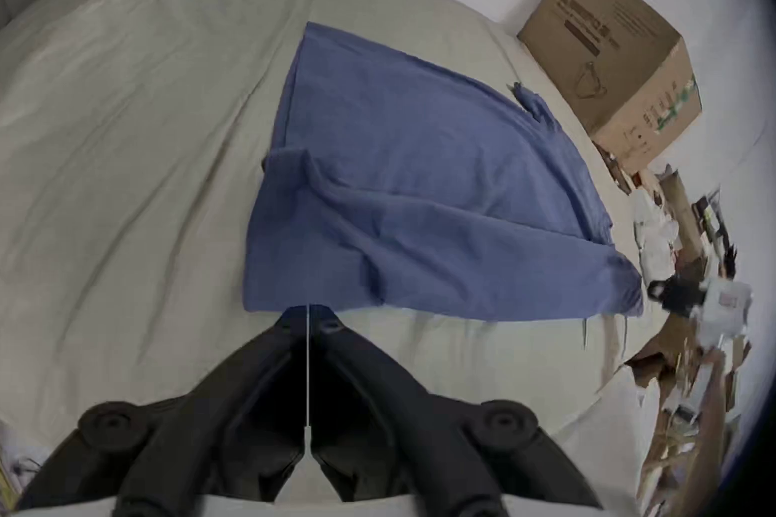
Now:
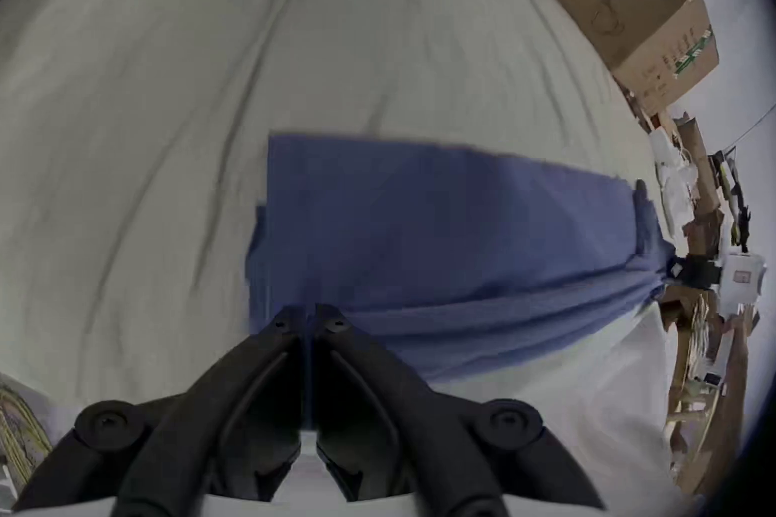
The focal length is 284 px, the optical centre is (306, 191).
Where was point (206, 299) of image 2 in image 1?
[155, 351]
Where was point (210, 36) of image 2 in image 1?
[189, 100]
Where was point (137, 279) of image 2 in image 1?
[97, 323]
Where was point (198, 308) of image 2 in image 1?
[147, 357]
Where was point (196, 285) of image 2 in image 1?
[147, 337]
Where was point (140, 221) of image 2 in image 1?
[104, 271]
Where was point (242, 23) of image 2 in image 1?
[221, 90]
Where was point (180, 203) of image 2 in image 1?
[140, 261]
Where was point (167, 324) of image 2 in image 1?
[119, 366]
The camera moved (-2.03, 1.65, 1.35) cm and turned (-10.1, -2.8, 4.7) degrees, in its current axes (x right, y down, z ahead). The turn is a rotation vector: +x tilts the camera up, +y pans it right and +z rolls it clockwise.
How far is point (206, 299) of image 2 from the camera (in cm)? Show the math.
Same point in image 1: (155, 351)
Lens distortion: too large to triangulate
Depth by eye ≈ 13.5 cm
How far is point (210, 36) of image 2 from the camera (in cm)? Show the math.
Same point in image 1: (189, 100)
Lens distortion: too large to triangulate
Depth by eye ≈ 19.9 cm
